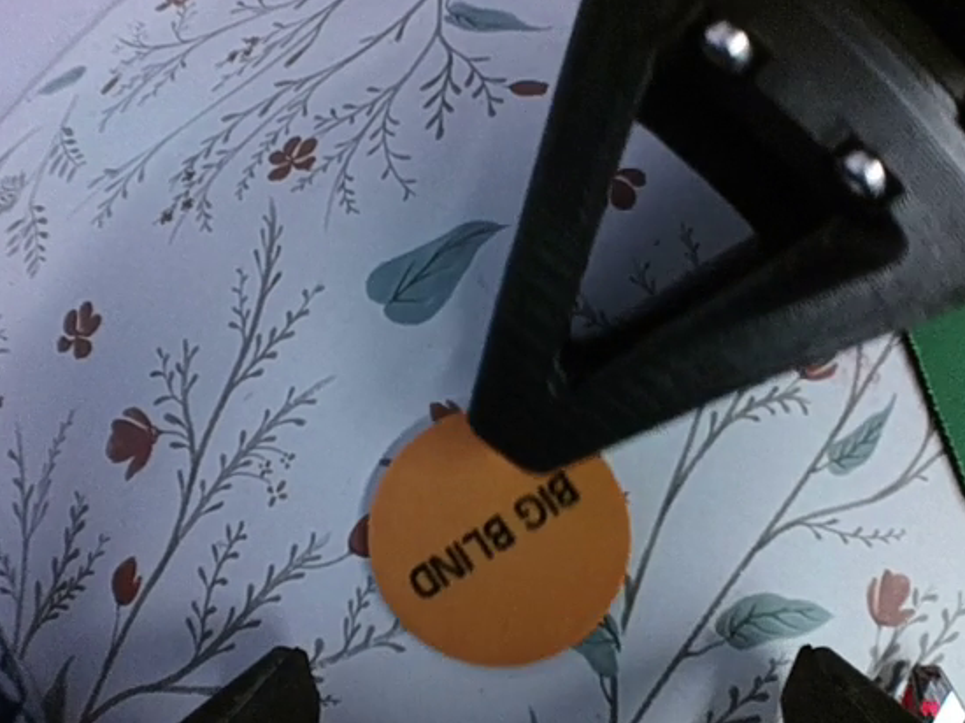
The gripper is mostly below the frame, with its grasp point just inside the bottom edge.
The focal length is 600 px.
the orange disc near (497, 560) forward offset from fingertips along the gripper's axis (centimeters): 1.8
